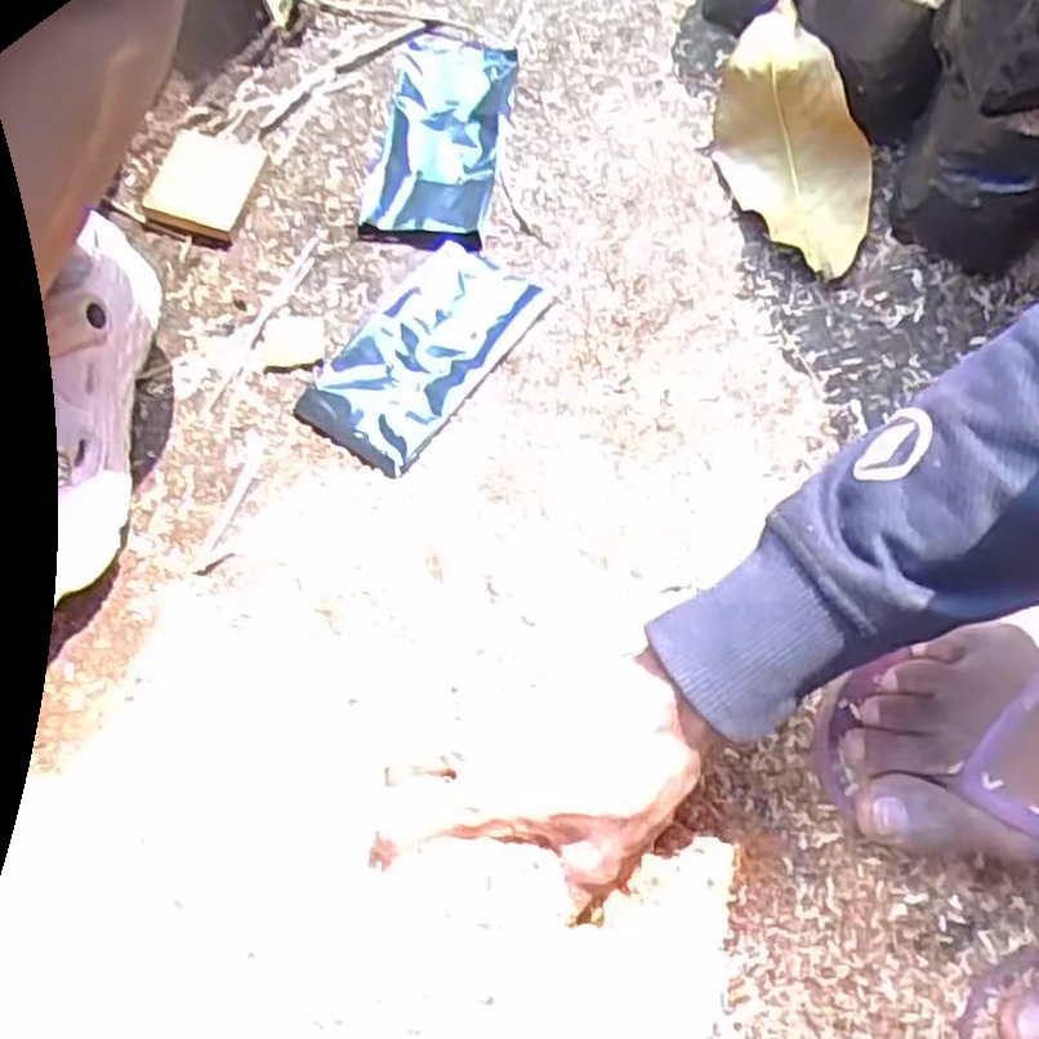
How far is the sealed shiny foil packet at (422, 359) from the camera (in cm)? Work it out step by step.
Edges: (499, 265), (342, 447)
Actual span ≈ 13.9 cm
Span in pixels = √((499 - 342)² + (447 - 265)²) = 240 px
Focal length ≈ 930 px
Depth = focal length · actual span / span in pixels = 930 · 13.9 / 240 = 53.9 cm
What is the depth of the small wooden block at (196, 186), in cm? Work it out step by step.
Edges: (221, 138), (181, 233)
Actual span ≈ 6.4 cm
Span in pixels = √((221 - 181)² + (233 - 138)²) = 103 px
Depth = focal length · actual span / span in pixels = 930 · 6.4 / 103 = 57.8 cm
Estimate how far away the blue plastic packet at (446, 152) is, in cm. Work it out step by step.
Edges: (456, 40), (416, 236)
Actual span ≈ 12.8 cm
Span in pixels = √((456 - 416)² + (236 - 40)²) = 200 px
Depth = focal length · actual span / span in pixels = 930 · 12.8 / 200 = 59.5 cm
